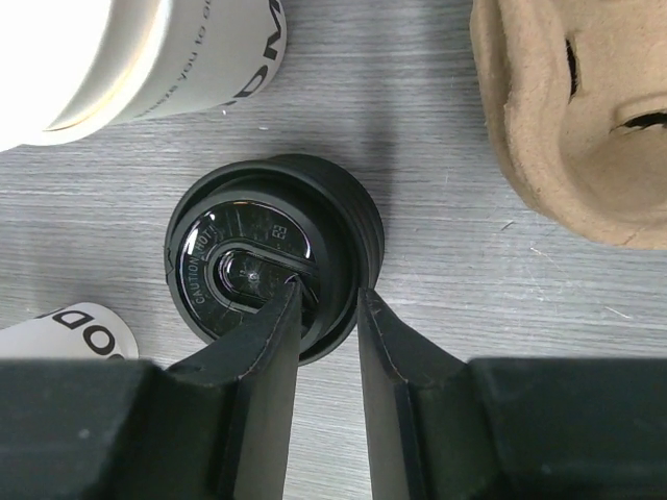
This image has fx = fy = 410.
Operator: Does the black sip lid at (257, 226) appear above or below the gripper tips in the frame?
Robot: above
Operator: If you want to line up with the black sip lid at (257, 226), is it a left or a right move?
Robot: left
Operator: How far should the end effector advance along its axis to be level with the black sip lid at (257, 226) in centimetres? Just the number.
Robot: 2.1
